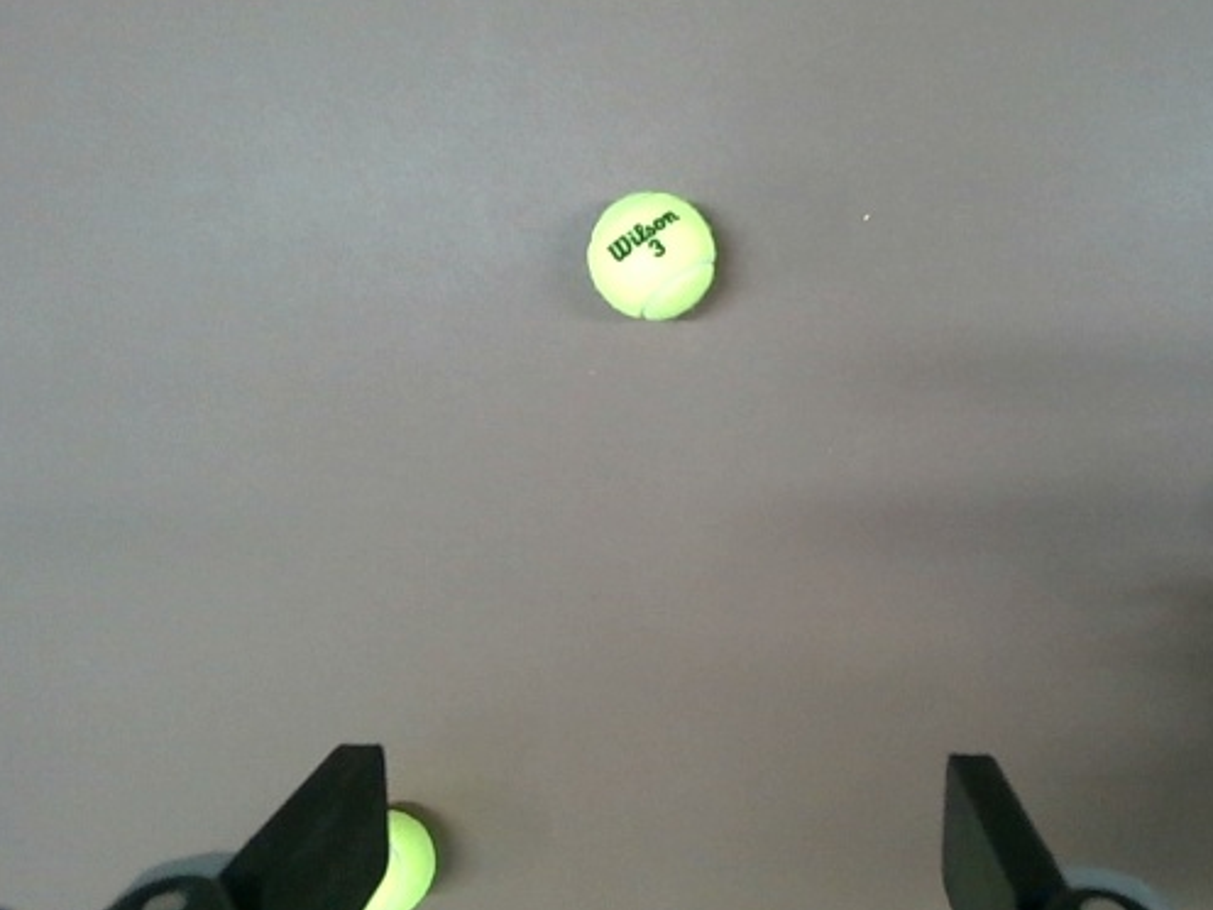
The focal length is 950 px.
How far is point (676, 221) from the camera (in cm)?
49.6
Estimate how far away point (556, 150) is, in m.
0.54
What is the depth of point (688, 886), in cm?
63.0
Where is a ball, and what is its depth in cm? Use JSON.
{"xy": [651, 248], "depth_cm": 49.0}
